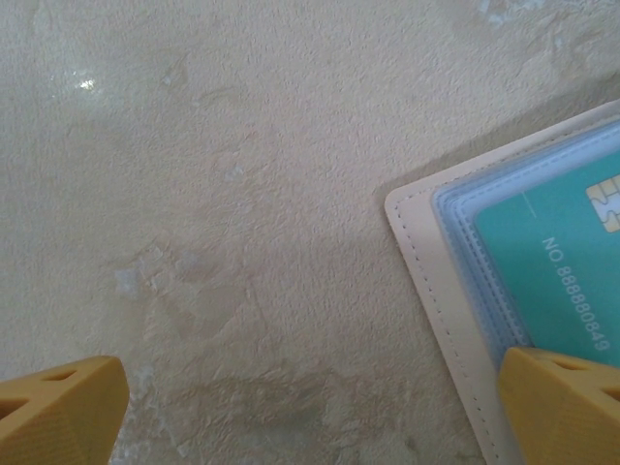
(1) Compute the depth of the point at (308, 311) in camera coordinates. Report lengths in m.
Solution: 0.104 m.
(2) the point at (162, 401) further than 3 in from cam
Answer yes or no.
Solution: Yes.
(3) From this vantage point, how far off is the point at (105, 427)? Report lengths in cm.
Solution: 8.6 cm.
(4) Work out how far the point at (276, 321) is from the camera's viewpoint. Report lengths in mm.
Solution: 105 mm.
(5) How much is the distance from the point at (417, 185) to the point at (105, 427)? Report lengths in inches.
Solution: 3.8 in.
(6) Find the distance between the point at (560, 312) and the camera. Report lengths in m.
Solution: 0.091 m.
